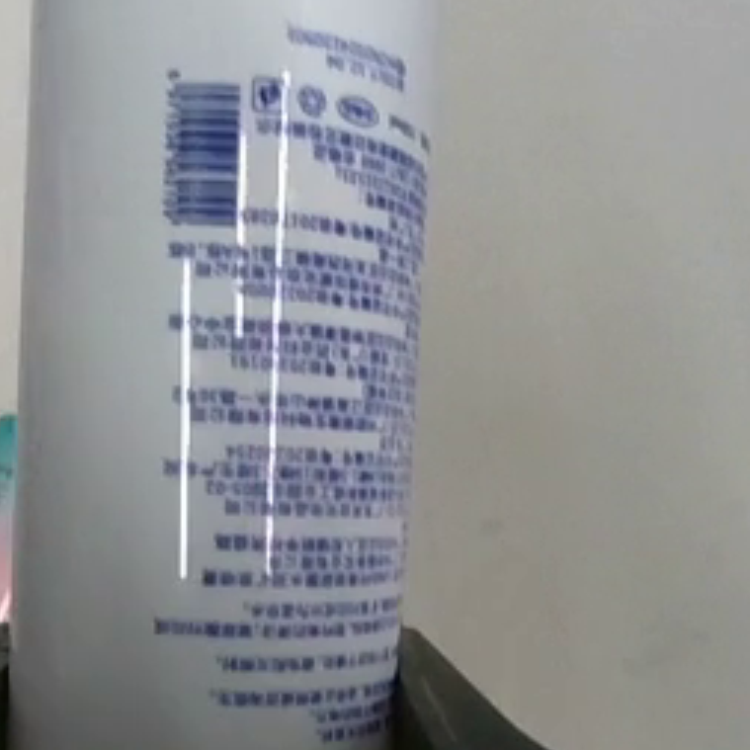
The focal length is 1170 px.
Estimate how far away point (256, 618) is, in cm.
10.8
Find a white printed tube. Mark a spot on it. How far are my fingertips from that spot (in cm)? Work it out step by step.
Where the fingertips would meet: at (206, 651), depth ~ 14.9 cm
White printed tube: at (232, 28), depth ~ 10.7 cm
Forward = object depth - fingertip depth = 10.7 - 14.9 = -4.2 cm
Right of the fingertips ~ 0.4 cm
Down from the fingertips ~ -6.2 cm
Total distance = sqrt(forward**2 + right**2 + down**2) = sqrt((-4.2)**2 + 0.4**2 + (-6.2)**2) = 7.5 cm
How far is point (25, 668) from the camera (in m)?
0.119
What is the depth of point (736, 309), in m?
0.422
